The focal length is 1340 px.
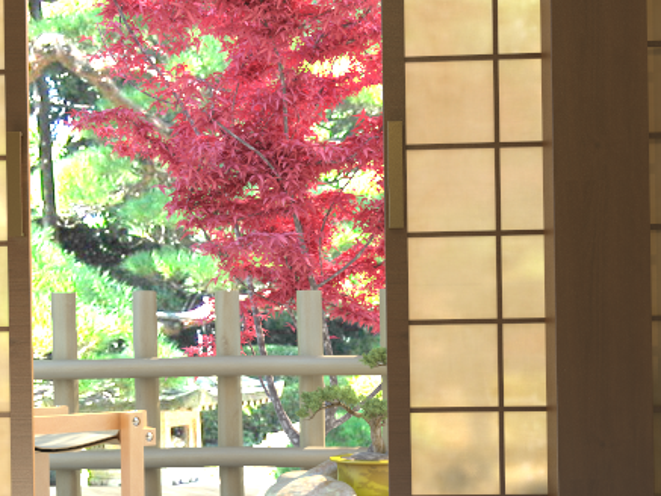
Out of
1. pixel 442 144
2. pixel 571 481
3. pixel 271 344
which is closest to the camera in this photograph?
pixel 571 481

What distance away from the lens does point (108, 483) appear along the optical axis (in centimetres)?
975

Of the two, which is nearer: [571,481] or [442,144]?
[571,481]

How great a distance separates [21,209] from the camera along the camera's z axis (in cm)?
383

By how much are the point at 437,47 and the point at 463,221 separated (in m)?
0.50

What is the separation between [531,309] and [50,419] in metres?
1.68

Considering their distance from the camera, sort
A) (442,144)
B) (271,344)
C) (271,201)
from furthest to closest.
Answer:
(271,344), (271,201), (442,144)

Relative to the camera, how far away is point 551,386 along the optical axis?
3.71 m

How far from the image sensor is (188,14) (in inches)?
249

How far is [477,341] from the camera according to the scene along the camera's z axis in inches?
151

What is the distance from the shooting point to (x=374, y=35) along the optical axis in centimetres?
699

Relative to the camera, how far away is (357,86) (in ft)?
26.5

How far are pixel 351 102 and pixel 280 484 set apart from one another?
4.97 meters

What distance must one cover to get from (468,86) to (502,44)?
154 millimetres

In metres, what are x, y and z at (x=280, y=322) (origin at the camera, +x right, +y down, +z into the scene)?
(-0.38, 0.56, 10.02)

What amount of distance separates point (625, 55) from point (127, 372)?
335 centimetres

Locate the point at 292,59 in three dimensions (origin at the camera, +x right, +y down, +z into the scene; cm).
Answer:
(-21, -102, 738)

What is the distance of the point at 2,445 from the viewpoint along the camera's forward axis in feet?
12.6

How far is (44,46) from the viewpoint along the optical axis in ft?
32.4

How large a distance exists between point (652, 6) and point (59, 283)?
264 inches

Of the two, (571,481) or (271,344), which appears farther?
(271,344)

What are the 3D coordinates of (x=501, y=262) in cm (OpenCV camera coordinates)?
(48, 4, 384)
